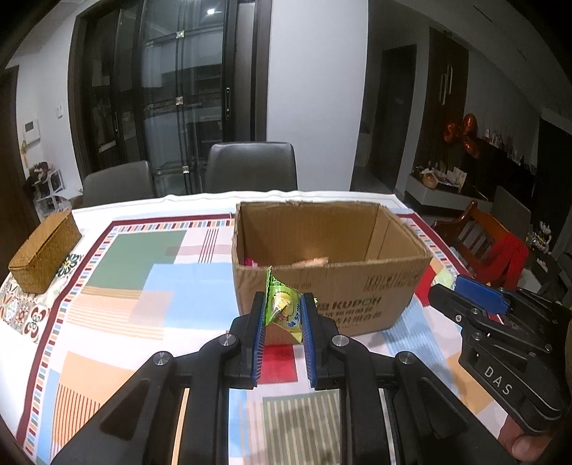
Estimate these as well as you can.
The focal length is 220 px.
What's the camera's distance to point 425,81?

about 60.3 inches

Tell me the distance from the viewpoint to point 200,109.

about 46.3 inches

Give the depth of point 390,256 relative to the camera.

about 12.5 inches

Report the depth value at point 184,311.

about 12.8 inches

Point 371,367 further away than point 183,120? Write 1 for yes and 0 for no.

0

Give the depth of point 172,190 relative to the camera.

about 60.0 inches

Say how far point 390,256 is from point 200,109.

about 56.3 inches

